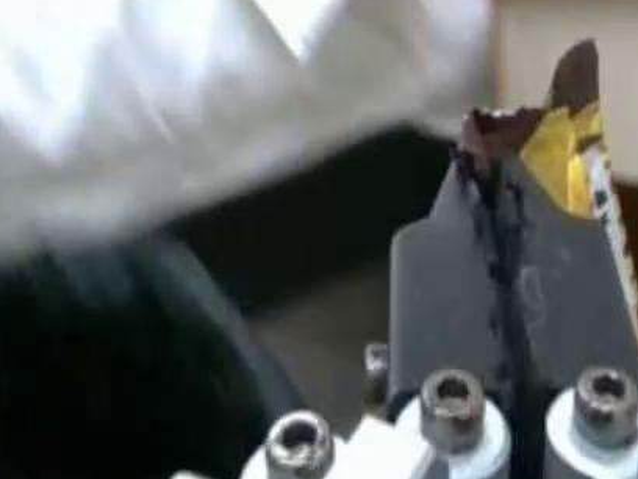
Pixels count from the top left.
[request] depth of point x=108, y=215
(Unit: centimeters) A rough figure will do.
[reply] about 71 centimeters
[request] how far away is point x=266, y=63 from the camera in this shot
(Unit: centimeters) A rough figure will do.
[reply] about 75 centimeters
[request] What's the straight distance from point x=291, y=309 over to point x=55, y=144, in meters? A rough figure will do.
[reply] about 0.34 meters
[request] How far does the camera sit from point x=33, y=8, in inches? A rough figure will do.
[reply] about 25 inches
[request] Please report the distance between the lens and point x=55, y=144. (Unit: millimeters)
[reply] about 665 millimeters
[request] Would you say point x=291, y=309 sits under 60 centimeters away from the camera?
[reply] no
